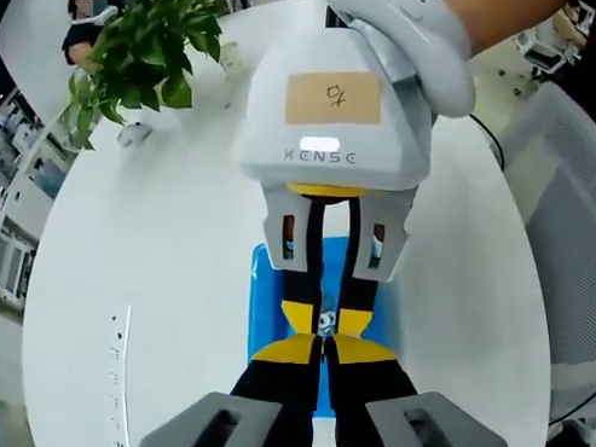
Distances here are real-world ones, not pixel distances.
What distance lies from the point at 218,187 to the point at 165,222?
10.9cm

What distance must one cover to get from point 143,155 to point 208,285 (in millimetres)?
391

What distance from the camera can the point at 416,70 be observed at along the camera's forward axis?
0.188 ft

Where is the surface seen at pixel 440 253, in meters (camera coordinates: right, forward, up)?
(0.166, 0.264, -0.036)

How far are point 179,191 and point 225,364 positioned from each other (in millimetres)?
290

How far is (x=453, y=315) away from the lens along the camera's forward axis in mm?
226

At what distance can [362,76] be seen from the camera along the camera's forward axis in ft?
0.192

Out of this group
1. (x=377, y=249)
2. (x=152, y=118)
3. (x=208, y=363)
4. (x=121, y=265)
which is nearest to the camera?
(x=377, y=249)

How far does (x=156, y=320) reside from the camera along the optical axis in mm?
300

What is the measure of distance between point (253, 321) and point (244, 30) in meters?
1.085

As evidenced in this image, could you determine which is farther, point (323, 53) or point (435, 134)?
point (435, 134)

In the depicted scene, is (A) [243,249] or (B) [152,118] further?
(B) [152,118]

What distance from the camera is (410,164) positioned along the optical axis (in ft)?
0.206

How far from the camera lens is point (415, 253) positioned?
0.893ft

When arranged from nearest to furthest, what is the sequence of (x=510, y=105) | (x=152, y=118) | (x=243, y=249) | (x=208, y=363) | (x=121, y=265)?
(x=208, y=363), (x=243, y=249), (x=121, y=265), (x=152, y=118), (x=510, y=105)

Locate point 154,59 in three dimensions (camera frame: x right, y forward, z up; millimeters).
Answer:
(-227, 284, 245)

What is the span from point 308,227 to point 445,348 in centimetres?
20.7

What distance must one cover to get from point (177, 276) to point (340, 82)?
343mm

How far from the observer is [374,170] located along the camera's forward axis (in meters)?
0.062

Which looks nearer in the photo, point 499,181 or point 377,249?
point 377,249

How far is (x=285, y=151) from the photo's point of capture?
0.066 m

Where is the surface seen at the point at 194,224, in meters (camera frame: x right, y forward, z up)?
(-0.158, 0.365, -0.001)

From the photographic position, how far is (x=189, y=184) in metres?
0.410
